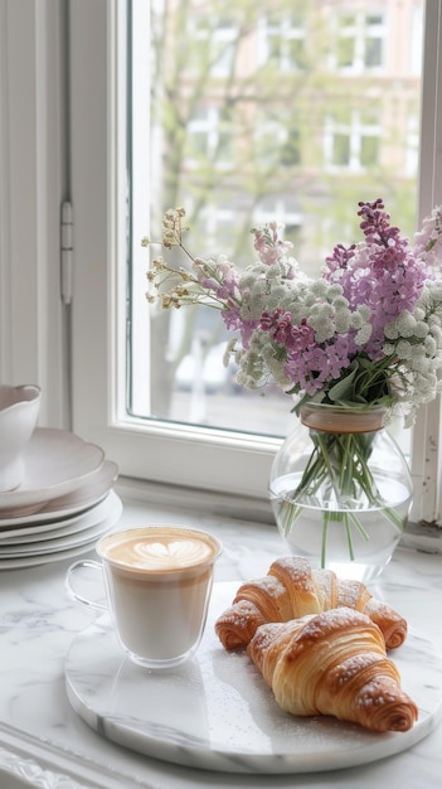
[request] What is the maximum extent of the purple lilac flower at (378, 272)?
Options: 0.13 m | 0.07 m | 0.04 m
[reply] 0.13 m
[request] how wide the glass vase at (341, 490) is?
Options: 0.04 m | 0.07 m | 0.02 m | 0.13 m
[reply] 0.13 m
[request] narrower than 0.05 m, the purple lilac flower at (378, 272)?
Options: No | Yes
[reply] No
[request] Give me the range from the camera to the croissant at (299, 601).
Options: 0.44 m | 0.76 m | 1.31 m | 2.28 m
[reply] 1.31 m
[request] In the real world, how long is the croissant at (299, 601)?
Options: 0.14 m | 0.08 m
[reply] 0.14 m
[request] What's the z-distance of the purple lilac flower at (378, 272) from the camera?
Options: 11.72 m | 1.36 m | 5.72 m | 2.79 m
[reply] 1.36 m
